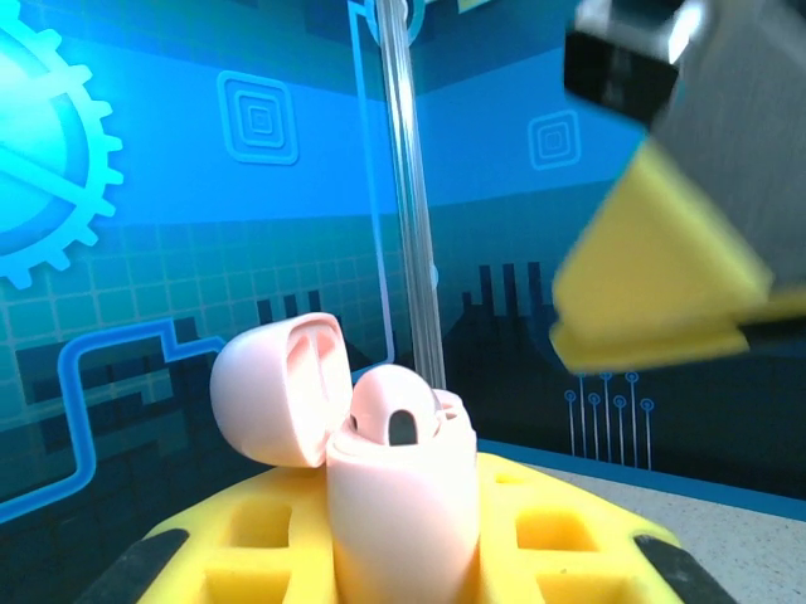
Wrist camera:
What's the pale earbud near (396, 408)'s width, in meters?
about 0.012m
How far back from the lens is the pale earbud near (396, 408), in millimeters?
about 63mm
